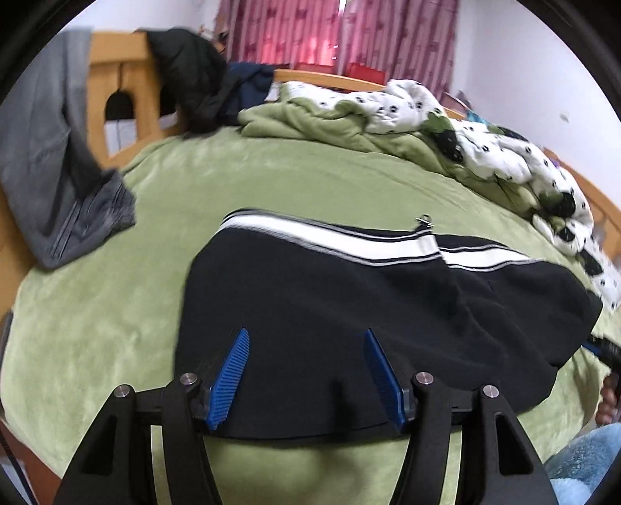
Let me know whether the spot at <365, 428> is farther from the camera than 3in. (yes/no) yes
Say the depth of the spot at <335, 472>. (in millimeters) I'd say 112mm.
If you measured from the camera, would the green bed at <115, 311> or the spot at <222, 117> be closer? It's the green bed at <115, 311>.
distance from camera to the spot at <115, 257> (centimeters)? That's 23.9cm.
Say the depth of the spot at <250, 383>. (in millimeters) I'd estimate 137mm.
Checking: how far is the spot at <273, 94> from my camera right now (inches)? The spot at <273, 94> sits about 34.0in away.
